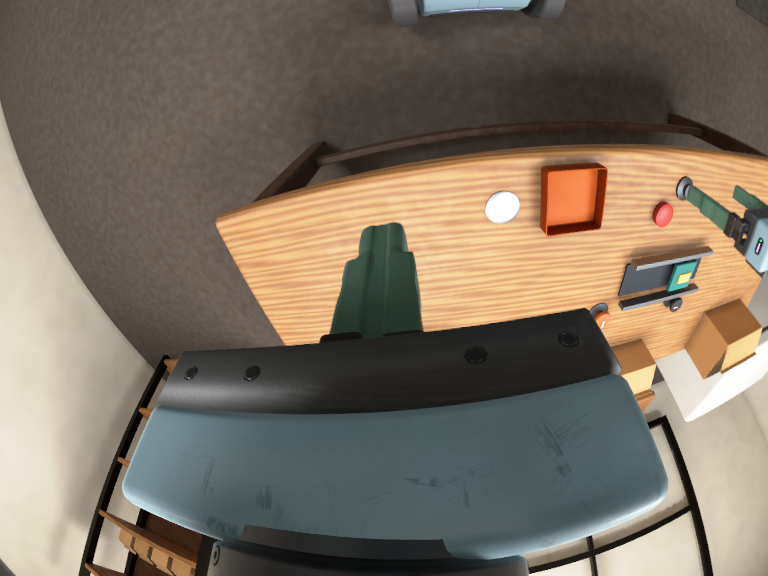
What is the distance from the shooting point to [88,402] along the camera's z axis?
4.991 feet

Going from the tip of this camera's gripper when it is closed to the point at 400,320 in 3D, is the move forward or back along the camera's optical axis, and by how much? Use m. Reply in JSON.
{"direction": "back", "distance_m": 0.062}

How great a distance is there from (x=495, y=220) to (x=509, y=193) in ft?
0.190

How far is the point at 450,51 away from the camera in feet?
2.925

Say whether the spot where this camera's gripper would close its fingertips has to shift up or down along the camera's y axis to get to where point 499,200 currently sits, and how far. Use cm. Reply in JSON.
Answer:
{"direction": "up", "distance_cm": 13.2}

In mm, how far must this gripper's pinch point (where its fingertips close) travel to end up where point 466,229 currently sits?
440

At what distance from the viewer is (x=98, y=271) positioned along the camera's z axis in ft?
5.252

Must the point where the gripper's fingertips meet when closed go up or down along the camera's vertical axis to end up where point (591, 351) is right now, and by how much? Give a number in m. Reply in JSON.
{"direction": "down", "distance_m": 0.036}

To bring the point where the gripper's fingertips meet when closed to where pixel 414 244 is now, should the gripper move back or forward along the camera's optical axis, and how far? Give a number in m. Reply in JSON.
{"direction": "forward", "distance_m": 0.428}

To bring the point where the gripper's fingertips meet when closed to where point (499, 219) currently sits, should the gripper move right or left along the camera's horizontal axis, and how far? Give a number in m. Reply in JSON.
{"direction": "right", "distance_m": 0.211}

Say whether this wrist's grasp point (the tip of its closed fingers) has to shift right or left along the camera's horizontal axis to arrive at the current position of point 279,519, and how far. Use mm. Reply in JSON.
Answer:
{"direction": "left", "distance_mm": 18}

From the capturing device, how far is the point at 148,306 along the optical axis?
5.882ft

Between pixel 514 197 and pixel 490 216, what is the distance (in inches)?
2.25

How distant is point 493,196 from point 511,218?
0.192 feet

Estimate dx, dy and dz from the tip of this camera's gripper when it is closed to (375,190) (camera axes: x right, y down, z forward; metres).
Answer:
(-0.016, -0.145, 0.362)

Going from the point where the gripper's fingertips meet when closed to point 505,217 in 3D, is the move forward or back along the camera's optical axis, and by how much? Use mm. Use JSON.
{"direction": "forward", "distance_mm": 375}

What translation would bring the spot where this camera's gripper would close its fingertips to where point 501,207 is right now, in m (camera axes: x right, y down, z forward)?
(0.211, -0.122, 0.363)

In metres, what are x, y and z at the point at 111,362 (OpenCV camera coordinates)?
(-2.347, 0.642, 1.861)

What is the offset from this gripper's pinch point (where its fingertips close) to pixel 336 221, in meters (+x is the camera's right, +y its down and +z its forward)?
(-0.088, -0.099, 0.402)

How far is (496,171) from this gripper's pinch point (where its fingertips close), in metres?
0.419
